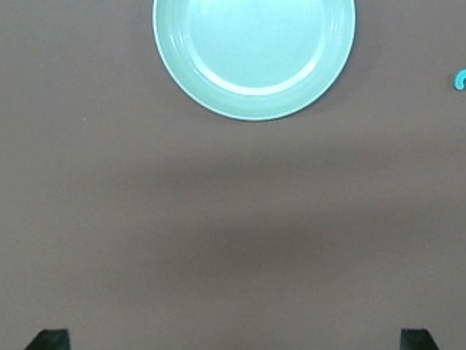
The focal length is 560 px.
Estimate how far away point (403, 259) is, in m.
0.613
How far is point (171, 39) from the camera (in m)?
0.555
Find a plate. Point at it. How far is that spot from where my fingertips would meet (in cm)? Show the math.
Where the fingertips would meet: at (237, 341), depth ≈ 16.4 cm
Plate: at (253, 9), depth ≈ 55.9 cm
Forward = object depth - fingertip depth = 55.9 - 16.4 = 39.5 cm
Right of the fingertips ≈ -0.8 cm
Down from the fingertips ≈ -18.3 cm
Distance = √(forward² + right² + down²) = √(39.5² + (-0.8)² + (-18.3)²) = 43.5 cm
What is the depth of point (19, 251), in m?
0.615
